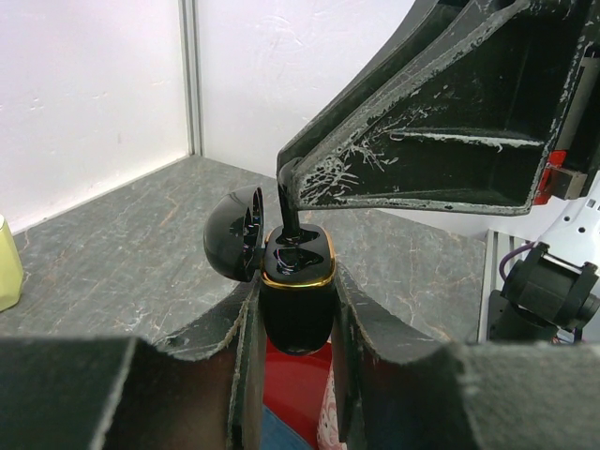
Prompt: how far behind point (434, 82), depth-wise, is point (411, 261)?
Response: 0.521 meters.

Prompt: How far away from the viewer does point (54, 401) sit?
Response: 0.030 meters.

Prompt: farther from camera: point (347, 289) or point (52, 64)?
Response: Point (52, 64).

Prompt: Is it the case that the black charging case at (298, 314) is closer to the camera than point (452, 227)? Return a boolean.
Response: True

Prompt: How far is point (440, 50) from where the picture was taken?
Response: 0.107 meters.

